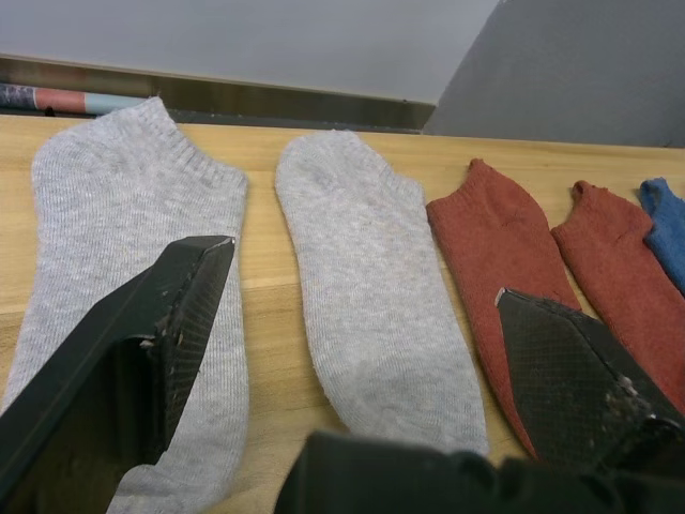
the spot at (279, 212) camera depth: 235 mm.
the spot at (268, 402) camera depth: 180 mm.
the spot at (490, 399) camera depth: 199 mm.
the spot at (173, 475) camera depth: 150 mm.
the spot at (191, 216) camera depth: 209 mm.
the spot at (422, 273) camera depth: 219 mm.
